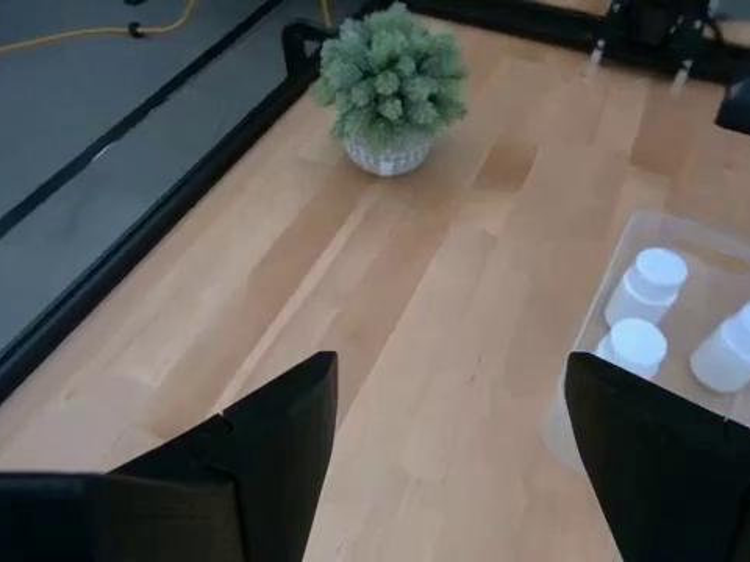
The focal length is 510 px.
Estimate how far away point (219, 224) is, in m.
0.505
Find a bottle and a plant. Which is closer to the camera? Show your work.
Bottle: pixel (647, 289), depth ≈ 37.8 cm
Plant: pixel (391, 83), depth ≈ 44.2 cm
Comparison: 37.8 < 44.2
Closer to the camera: bottle
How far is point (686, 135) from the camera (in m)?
0.594
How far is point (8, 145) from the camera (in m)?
2.035
